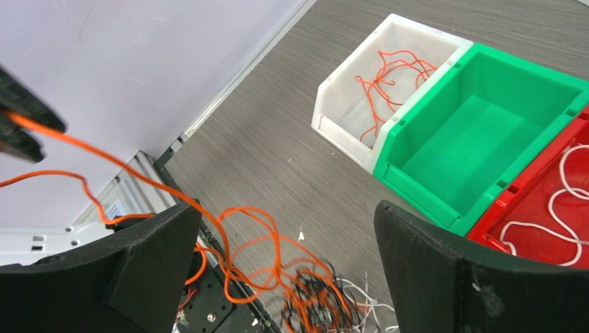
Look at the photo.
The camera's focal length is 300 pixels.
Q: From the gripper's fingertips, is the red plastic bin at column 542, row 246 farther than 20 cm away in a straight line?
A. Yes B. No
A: A
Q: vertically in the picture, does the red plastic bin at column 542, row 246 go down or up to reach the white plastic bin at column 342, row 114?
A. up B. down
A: A
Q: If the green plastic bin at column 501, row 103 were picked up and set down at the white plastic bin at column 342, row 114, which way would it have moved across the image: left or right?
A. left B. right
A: A
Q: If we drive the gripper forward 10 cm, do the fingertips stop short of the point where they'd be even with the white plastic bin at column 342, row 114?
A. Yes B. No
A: A
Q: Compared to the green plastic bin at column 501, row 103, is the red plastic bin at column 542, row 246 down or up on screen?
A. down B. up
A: A
